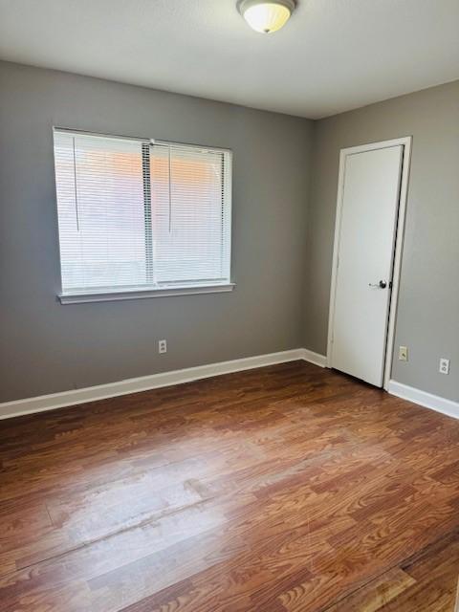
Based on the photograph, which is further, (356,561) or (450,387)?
(450,387)

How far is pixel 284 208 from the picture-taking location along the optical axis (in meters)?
4.04

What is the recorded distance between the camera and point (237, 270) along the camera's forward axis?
387 cm

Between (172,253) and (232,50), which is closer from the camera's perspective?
(232,50)

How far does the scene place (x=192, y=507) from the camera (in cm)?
207

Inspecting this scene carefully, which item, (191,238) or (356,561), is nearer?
(356,561)

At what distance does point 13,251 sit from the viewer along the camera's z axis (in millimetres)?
2859

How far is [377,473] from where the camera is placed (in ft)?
7.77

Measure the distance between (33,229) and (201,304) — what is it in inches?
59.3

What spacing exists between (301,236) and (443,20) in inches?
90.9

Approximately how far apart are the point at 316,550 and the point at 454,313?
206 centimetres

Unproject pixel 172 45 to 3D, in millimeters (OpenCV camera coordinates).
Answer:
(-339, -1552, 2408)

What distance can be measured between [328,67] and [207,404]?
2.60m

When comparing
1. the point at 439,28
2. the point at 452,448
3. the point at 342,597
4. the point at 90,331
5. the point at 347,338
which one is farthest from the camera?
the point at 347,338

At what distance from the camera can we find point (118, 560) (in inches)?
67.9

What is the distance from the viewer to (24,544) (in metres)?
1.81

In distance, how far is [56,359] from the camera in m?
3.12

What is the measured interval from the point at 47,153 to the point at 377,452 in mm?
3031

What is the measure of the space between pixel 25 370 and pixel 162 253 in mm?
1398

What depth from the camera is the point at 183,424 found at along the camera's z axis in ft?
9.68

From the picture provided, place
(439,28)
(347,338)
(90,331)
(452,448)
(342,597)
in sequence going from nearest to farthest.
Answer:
1. (342,597)
2. (439,28)
3. (452,448)
4. (90,331)
5. (347,338)

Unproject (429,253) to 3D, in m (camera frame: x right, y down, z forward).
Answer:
(1.56, -0.41, 3.14)

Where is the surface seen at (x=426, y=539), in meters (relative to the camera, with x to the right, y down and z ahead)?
(0.91, 1.08, 1.87)
